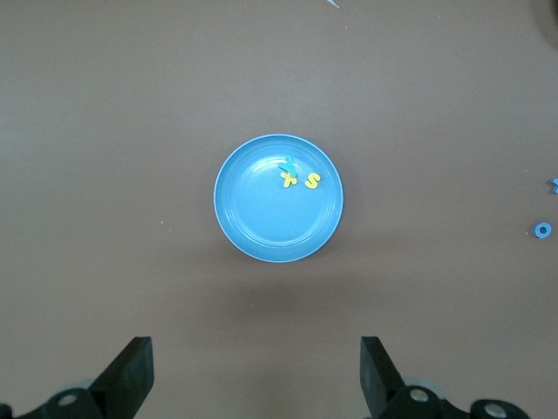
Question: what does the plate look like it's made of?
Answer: smooth, shiny plastic

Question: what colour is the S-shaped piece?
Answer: yellow

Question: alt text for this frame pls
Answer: A round plate with a few small letter-shaped pieces on it sits on a plain flat surface, with two dark gripper fingers at the bottom.

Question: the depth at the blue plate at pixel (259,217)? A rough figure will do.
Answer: 559 mm or so.

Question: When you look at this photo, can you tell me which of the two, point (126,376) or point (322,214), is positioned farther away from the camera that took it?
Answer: Point (322,214), I'd say.

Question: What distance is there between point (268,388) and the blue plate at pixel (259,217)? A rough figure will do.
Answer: About 301 mm, straight-line.

